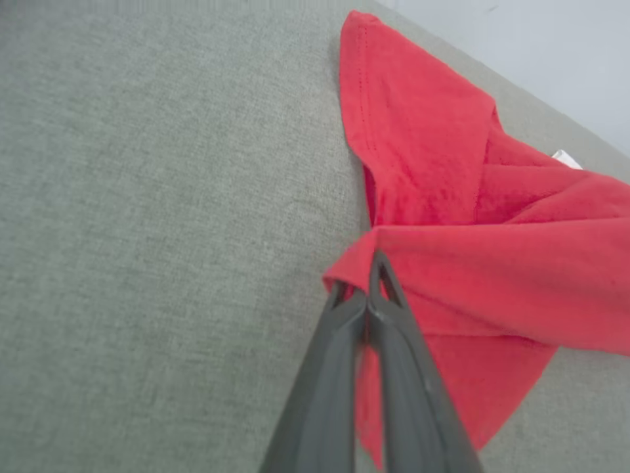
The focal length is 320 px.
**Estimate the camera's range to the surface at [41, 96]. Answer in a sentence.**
That's 14.3 centimetres.

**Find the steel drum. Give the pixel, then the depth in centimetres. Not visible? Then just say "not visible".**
not visible

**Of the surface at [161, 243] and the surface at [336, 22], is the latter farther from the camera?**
Yep

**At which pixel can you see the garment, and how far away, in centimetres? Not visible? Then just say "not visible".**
[524, 262], 14.3 centimetres

